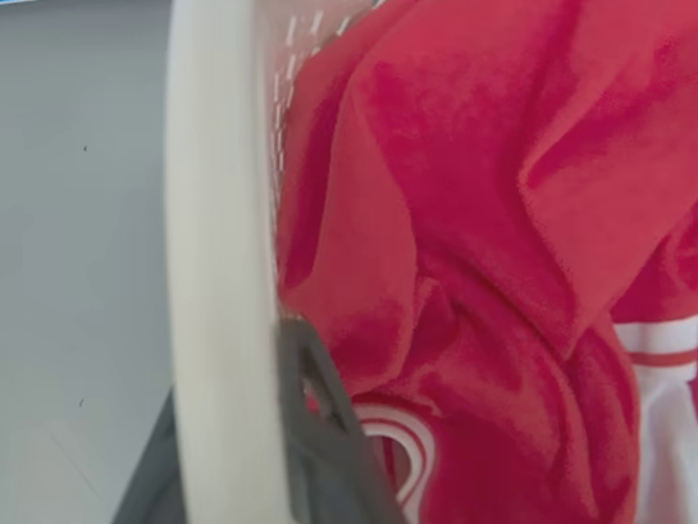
How far is the spot at pixel (430, 294) from where the picture was taken? Reply in plain English.
The camera sees the spot at pixel (430, 294) at a depth of 6.3 inches.
Please estimate how far the spot at pixel (547, 142) lies from the spot at pixel (562, 58). Reply in plain English.
The segment joining the spot at pixel (547, 142) and the spot at pixel (562, 58) has a length of 0.8 inches.
depth of the spot at pixel (85, 68)
Reply in plain English.
From the viewpoint of this photo, the spot at pixel (85, 68) is 8.7 inches away.
quick q: the spot at pixel (507, 114) under 4 inches from the cam?
No
The spot at pixel (487, 317) is how far from the camera? Reply in plain English.
The distance between the lens and the spot at pixel (487, 317) is 6.3 inches.
Next, the distance between the spot at pixel (507, 114) and the spot at pixel (624, 396). Reply in plain English.
The segment joining the spot at pixel (507, 114) and the spot at pixel (624, 396) has a length of 3.0 inches.
Need depth of the spot at pixel (547, 142) from the camera. Reply in plain English.
The spot at pixel (547, 142) appears at a camera distance of 6.0 inches.
what depth is the spot at pixel (624, 396) at
Reply in plain English.
The spot at pixel (624, 396) lies at roughly 6.5 inches from the camera.
